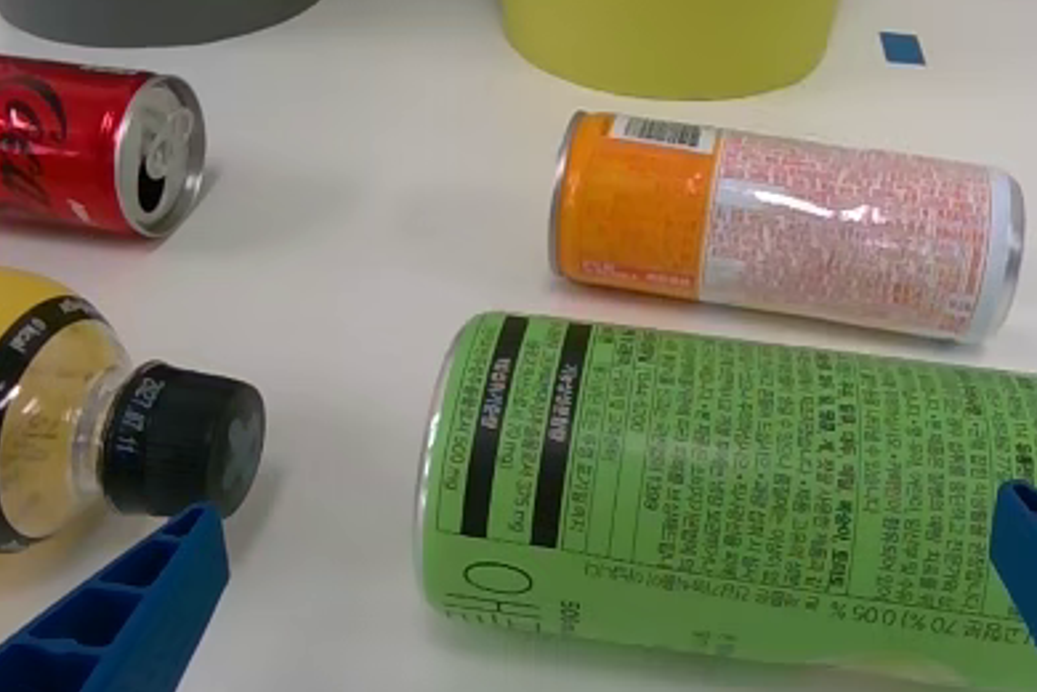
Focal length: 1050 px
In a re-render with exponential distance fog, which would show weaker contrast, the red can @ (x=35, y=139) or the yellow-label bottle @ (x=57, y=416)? The red can.
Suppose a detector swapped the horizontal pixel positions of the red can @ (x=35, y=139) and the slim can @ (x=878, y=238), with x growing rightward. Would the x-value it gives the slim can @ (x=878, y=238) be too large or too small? Too small.
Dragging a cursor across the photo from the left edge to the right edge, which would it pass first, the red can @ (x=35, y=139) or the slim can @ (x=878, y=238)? The red can.
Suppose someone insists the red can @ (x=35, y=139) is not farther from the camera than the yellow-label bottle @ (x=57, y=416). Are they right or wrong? Wrong.
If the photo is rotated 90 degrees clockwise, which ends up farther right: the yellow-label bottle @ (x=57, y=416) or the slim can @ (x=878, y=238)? The slim can.
